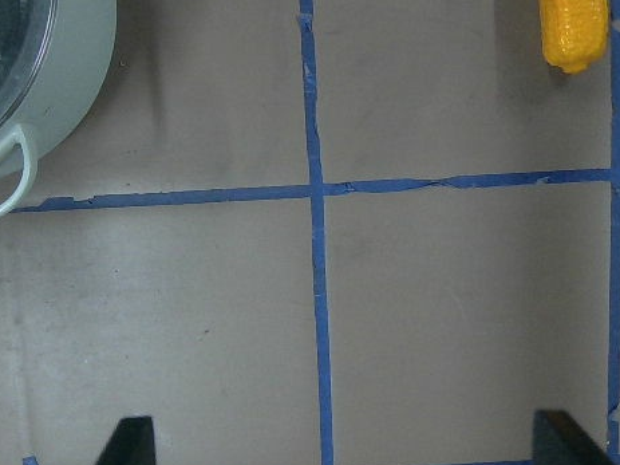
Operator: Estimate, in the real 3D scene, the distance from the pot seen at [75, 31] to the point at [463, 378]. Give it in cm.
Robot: Approx. 38 cm.
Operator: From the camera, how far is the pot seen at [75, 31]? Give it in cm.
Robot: Approx. 36 cm.
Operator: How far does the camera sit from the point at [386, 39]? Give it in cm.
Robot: Approx. 46 cm.
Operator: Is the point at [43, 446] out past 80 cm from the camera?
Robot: No.
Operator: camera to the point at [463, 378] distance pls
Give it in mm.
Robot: Approx. 509 mm.
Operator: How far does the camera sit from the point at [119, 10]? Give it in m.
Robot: Approx. 0.45 m.
